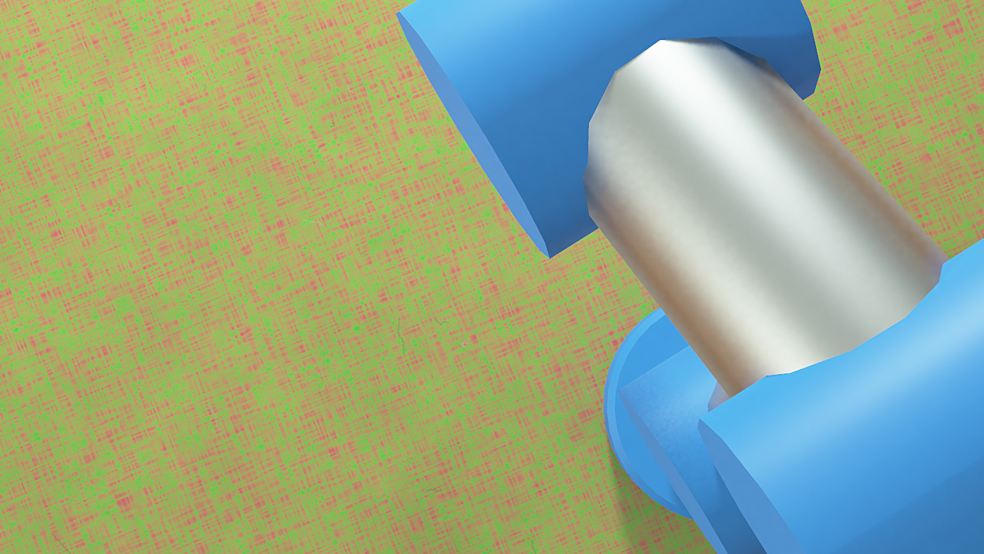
Question: depth of the spot at pixel (485, 1)
[A] 754 mm
[B] 452 mm
[C] 162 mm
[D] 271 mm
Answer: B

Question: distance from camera to the spot at pixel (869, 388)?
[A] 372 mm
[B] 708 mm
Answer: A

Question: Estimate, in the real 3D scene, the distance from the spot at pixel (176, 107) to the spot at pixel (485, 1).
[A] 882 mm
[B] 212 mm
[C] 432 mm
Answer: C

Question: Give the depth of the spot at pixel (590, 239) relative to the camera.
[A] 1479 mm
[B] 839 mm
[C] 476 mm
[D] 2607 mm
Answer: B

Question: How far away does the spot at pixel (630, 8) sit from the point where this was shot?
[A] 443 mm
[B] 734 mm
Answer: A

Question: Kindly provide the distance between the spot at pixel (456, 472) and the spot at pixel (630, 8).
[A] 853 mm
[B] 440 mm
Answer: B

Question: How far off is the spot at pixel (456, 472) from whoever took this picture?
[A] 188 mm
[B] 395 mm
[C] 832 mm
[D] 1750 mm
Answer: C

